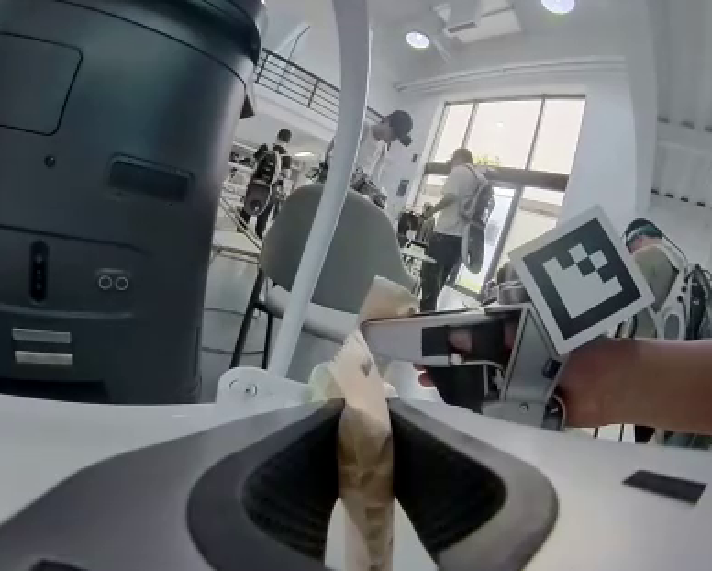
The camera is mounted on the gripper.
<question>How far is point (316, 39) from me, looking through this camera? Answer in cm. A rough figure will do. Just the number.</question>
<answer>442</answer>
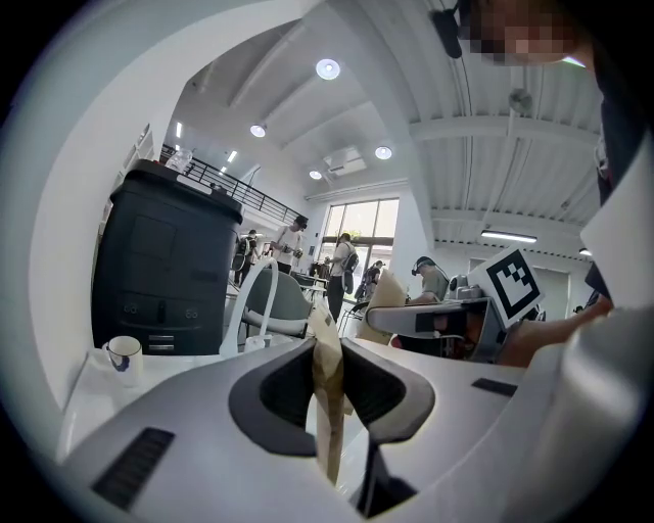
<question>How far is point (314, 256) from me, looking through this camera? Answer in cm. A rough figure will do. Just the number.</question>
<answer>654</answer>
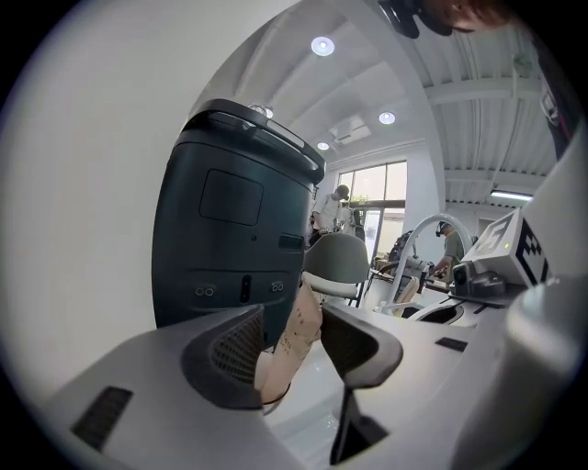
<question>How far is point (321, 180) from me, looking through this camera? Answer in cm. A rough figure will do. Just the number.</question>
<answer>54</answer>
